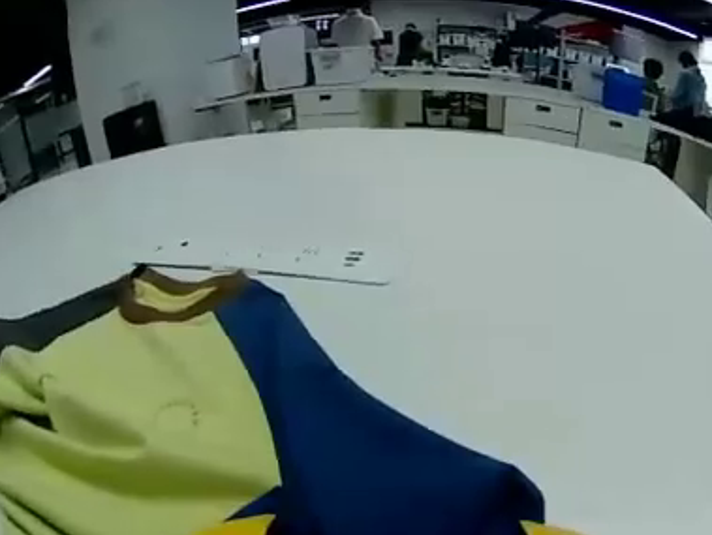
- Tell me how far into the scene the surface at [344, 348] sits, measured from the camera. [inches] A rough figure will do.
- 10in
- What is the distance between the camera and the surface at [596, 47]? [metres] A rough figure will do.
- 4.12m
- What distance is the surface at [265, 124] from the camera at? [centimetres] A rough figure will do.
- 321cm
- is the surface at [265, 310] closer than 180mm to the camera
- no
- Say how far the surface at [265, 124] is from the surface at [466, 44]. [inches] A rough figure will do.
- 148in
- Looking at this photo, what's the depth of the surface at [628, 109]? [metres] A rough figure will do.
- 1.69m
